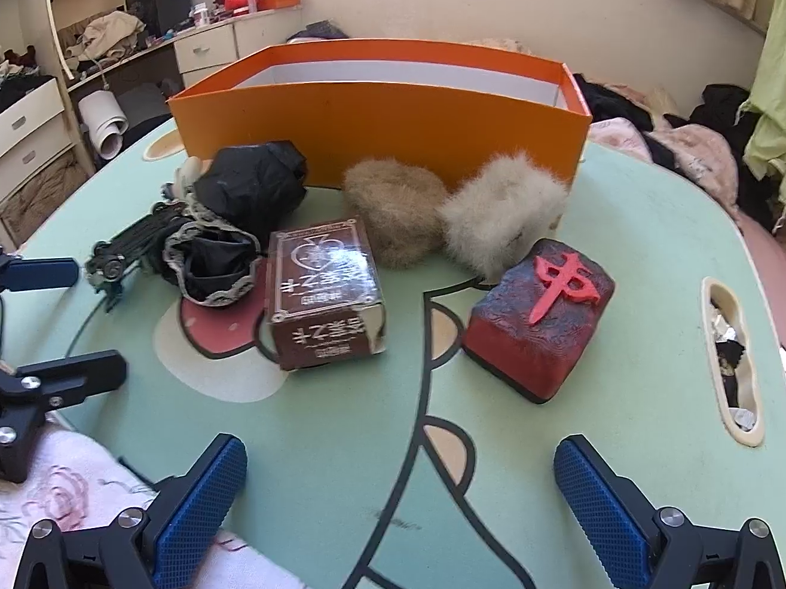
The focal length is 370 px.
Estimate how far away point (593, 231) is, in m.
0.179
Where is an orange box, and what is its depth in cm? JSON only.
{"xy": [441, 107], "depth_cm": 13.7}
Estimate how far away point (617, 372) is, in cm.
12.8
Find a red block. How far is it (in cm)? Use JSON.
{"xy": [557, 288], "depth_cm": 11.6}
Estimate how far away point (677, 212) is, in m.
0.199
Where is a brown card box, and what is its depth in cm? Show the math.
Pixel: (325, 298)
Endpoints: (266, 304), (378, 282)
Apparent span = √((378 − 266)² + (304 − 282)²) = 114 px
Physical span ≈ 4.0 cm
Depth = focal length × physical span / apparent span = 370 × 4.0 / 114 = 13.0 cm
